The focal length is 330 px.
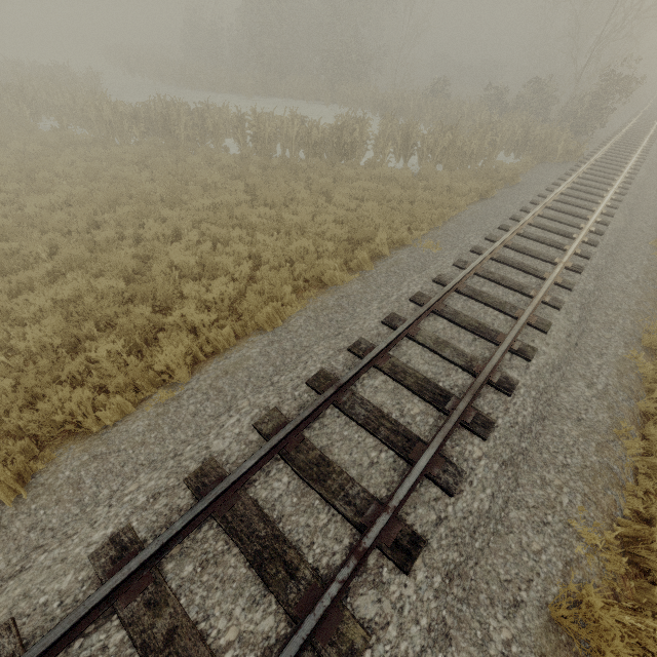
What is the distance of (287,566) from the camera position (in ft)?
11.0

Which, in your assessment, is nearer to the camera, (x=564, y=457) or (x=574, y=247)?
(x=564, y=457)

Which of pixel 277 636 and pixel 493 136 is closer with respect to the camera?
pixel 277 636

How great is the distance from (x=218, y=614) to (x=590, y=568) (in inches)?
160

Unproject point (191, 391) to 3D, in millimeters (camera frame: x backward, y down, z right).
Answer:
(-5090, 978, -2123)

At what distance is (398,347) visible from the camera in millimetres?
5883

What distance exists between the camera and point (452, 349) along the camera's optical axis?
5.84 meters

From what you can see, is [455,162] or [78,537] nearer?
[78,537]

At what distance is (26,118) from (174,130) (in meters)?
7.62

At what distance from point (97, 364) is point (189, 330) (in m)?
1.69

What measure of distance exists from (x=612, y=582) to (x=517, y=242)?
8056 millimetres

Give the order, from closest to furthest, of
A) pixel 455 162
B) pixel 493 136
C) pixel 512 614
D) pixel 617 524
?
pixel 512 614 < pixel 617 524 < pixel 455 162 < pixel 493 136

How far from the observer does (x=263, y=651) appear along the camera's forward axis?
2916 millimetres

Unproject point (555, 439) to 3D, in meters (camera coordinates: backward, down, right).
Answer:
(-4.86, 1.65, 3.36)

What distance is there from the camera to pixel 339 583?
3.12 meters

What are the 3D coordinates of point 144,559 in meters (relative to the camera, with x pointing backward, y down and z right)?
(-3.16, 2.23, -1.77)

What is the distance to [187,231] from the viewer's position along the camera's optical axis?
959cm

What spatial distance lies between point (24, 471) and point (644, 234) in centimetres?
1642

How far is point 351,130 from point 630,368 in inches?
597

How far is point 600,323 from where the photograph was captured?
276 inches

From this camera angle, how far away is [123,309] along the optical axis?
6.64 metres

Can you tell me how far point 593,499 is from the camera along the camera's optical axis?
429cm

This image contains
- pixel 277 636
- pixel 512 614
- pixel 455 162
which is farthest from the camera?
pixel 455 162
